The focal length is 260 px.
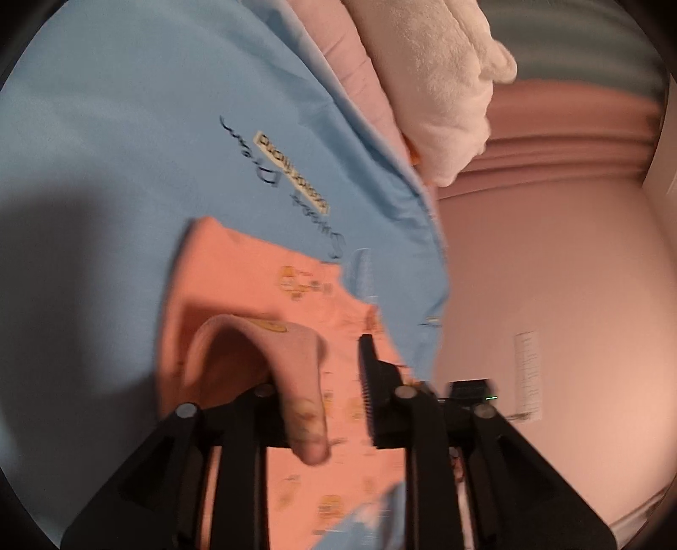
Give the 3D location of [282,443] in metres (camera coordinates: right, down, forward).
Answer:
(-0.018, 0.051, 0.069)

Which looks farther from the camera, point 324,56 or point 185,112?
point 324,56

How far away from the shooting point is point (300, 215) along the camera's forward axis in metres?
0.213

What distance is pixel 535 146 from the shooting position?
3.415 feet

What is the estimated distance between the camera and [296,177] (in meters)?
0.209

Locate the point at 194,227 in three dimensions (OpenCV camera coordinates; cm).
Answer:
(-7.7, -2.8, 12.0)

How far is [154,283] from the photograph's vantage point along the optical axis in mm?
98

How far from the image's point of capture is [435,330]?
26.45 inches

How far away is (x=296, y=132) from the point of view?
20.6 cm

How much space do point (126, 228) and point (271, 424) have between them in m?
0.100

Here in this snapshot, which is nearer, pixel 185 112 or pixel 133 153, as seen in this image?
pixel 133 153

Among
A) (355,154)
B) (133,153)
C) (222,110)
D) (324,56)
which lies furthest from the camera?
(355,154)

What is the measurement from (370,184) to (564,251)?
1435mm

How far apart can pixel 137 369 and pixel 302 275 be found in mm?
137

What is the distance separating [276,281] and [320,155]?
0.474 feet

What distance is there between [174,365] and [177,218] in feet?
0.235

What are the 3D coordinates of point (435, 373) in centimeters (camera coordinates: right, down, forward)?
(47.0, 46.5, 119.1)

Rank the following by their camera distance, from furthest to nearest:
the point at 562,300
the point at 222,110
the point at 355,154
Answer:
the point at 562,300, the point at 355,154, the point at 222,110

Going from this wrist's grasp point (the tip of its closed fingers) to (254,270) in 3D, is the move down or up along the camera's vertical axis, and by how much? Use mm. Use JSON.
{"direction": "up", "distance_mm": 41}

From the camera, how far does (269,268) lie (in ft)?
0.551

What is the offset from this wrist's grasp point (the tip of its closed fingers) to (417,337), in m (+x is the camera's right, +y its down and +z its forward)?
(0.169, 0.091, 0.422)

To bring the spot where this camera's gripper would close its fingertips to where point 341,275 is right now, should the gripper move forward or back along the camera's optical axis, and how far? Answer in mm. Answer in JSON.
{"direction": "forward", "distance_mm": 141}

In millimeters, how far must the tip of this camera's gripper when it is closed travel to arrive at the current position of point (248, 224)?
97

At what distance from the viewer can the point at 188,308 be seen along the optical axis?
0.361ft

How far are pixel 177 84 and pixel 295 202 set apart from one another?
0.134 meters

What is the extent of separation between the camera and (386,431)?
0.228 ft
